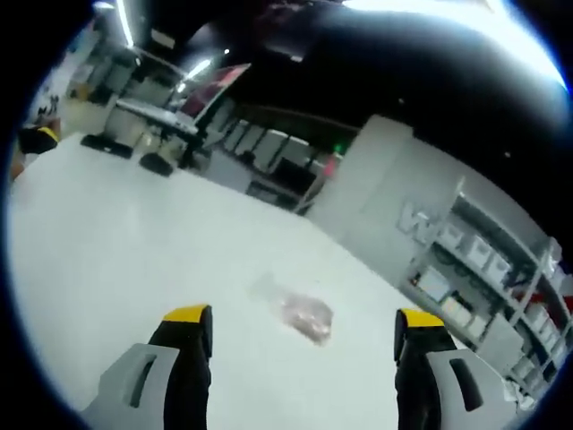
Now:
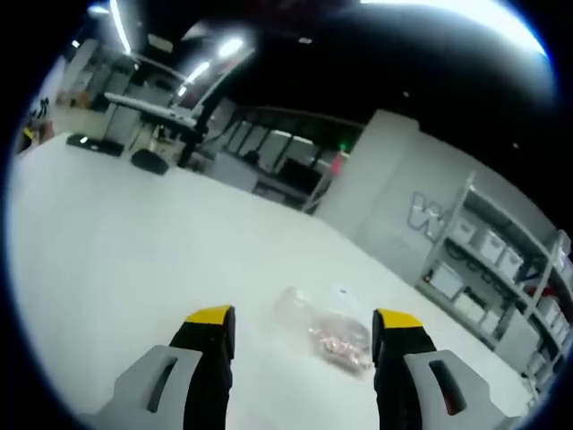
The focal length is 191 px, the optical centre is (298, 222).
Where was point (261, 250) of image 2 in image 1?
[251, 244]
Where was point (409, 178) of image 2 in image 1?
[401, 183]
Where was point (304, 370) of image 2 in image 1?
[276, 332]
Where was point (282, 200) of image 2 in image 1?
[275, 200]
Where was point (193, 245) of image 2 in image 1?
[197, 237]
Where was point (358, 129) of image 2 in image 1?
[353, 133]
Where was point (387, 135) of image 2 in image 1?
[381, 140]
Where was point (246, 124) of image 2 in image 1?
[243, 123]
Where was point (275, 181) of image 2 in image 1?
[269, 181]
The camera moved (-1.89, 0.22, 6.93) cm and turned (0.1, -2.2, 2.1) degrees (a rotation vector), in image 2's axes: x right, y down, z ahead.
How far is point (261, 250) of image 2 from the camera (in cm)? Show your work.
Match in image 1: (251, 244)
Lens distortion: small
Corrected for the turn = (251, 244) rotated by (-0.1, 2.2, -2.1) degrees = (260, 246)
Shift in y = 246 − 250 = -4 px, too small to triangulate
Depth by eye ≈ 31.8 cm
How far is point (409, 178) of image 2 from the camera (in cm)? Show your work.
Match in image 1: (401, 183)
Lens distortion: too large to triangulate
Depth by eye ≈ 262.7 cm
